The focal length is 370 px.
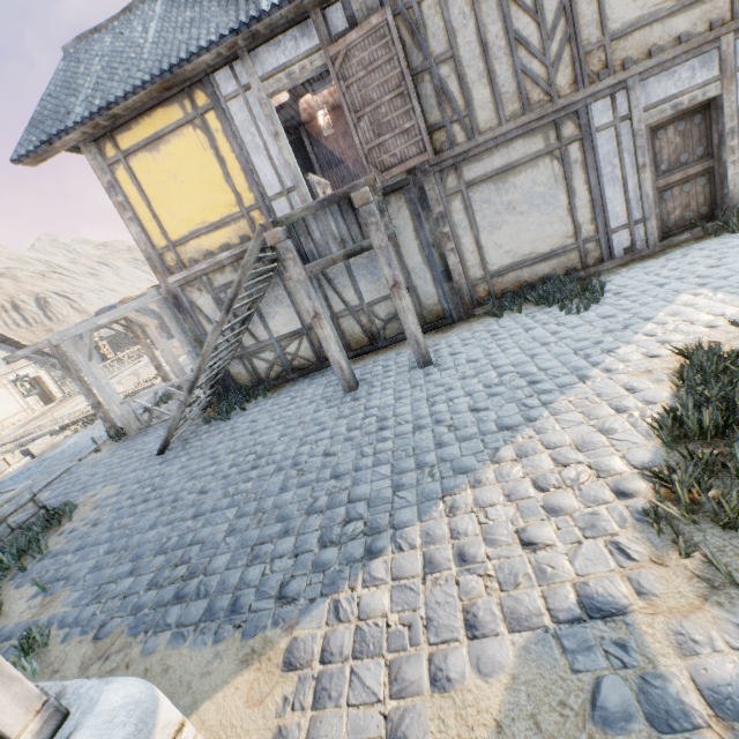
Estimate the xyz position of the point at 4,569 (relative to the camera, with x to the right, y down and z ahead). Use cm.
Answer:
(-524, 287, 529)

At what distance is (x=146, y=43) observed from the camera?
6898 mm

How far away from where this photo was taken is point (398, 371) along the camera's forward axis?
6.59 metres

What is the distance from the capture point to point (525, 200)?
691cm

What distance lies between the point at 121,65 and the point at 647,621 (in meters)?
10.5

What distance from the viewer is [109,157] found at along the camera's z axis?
7.16 m

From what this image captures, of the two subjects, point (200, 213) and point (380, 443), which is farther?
point (200, 213)

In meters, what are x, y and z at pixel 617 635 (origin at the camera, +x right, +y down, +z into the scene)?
(1.32, 1.42, 1.97)

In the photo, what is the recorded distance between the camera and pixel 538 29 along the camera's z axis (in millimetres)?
5965

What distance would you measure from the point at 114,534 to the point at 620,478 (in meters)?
6.15

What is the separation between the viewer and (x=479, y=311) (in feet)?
25.2

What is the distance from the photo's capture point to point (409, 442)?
4.40 meters

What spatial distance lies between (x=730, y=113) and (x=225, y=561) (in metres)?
9.99

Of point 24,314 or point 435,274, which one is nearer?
point 435,274

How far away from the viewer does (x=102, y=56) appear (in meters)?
7.67

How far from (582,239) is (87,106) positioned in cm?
930

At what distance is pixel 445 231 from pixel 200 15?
588 cm

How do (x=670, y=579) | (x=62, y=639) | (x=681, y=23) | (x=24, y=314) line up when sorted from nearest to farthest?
1. (x=670, y=579)
2. (x=62, y=639)
3. (x=681, y=23)
4. (x=24, y=314)

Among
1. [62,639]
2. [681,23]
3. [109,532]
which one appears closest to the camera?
[62,639]

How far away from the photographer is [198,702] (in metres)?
2.53

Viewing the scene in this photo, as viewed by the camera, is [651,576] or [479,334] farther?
[479,334]

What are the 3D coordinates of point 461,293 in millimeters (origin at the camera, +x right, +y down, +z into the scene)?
(1898, -1564, 7641)

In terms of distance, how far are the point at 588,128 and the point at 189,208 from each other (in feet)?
24.6
